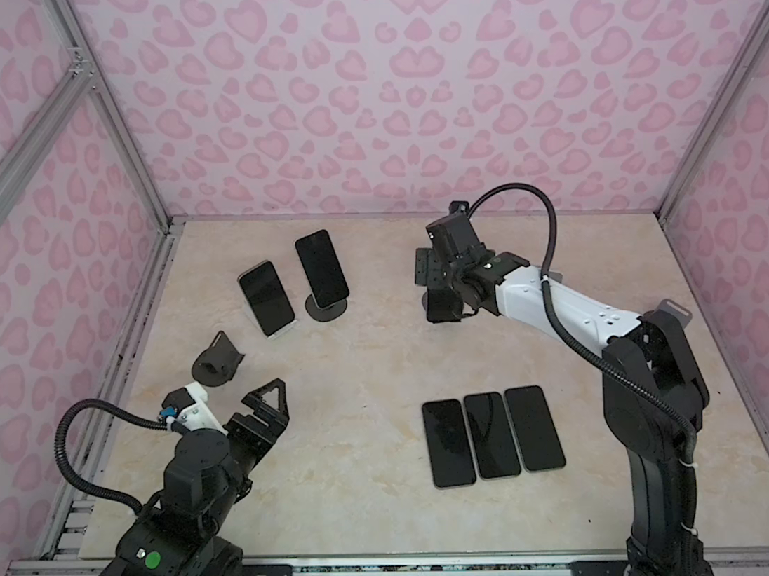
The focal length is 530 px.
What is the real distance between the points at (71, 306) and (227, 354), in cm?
28.5
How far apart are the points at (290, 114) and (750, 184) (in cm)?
90.2
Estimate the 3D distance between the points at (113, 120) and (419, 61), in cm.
60.0
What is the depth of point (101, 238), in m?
1.021
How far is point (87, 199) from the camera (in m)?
0.978
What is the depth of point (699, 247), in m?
1.163
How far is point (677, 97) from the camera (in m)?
1.039
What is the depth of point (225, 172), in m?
1.163
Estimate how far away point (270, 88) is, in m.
1.015
